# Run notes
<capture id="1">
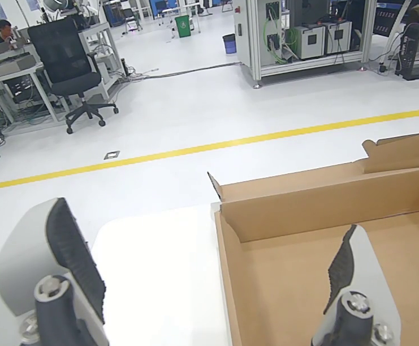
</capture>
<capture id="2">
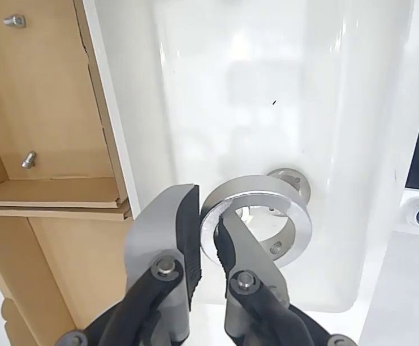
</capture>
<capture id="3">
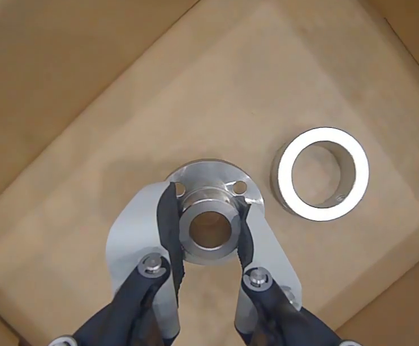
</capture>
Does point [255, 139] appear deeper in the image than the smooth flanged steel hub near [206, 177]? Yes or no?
yes

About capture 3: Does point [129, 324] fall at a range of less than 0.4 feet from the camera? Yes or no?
yes

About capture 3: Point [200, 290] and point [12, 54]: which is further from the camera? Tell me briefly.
Probably point [200, 290].

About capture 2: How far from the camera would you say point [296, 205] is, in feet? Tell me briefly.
Its depth is about 0.4 feet.

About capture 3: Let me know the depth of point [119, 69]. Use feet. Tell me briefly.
0.5 feet, roughly.

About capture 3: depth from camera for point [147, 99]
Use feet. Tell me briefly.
Roughly 0.5 feet.

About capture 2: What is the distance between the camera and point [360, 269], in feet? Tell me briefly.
Approximately 0.7 feet.

